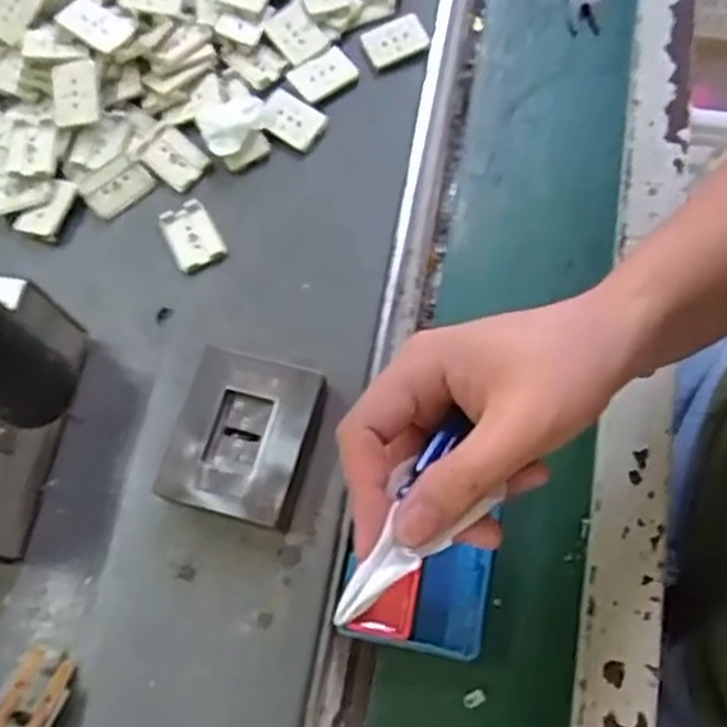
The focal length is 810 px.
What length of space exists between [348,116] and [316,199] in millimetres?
58

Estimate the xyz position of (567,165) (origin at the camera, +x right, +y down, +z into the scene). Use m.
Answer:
(0.128, -0.124, 0.502)

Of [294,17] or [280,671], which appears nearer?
[280,671]

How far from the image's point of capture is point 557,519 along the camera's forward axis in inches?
17.06

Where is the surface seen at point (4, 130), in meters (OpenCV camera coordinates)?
(-0.212, -0.138, 0.480)

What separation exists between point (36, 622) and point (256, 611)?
0.111m

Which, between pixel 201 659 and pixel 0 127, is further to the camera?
pixel 0 127

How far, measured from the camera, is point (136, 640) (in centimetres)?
39.8

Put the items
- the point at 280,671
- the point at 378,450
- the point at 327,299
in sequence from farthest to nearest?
the point at 327,299 → the point at 280,671 → the point at 378,450

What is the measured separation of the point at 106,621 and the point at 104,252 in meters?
0.202

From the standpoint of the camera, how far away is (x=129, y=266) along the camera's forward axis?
1.517ft

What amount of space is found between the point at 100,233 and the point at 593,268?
29.6cm

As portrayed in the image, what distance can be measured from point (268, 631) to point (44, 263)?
0.801 feet

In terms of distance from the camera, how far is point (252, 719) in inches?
15.13

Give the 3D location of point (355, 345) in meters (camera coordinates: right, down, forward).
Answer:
(-0.004, -0.010, 0.448)

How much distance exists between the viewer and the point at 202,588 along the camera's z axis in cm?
40.4

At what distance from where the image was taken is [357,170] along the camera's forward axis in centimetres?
48.9

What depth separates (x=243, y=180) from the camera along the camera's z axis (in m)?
0.474

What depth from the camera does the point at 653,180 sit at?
0.497 metres

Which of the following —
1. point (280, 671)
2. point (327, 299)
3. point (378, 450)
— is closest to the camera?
point (378, 450)

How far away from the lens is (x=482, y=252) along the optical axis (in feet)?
1.619

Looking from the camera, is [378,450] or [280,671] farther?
[280,671]

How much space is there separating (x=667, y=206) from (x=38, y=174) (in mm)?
374
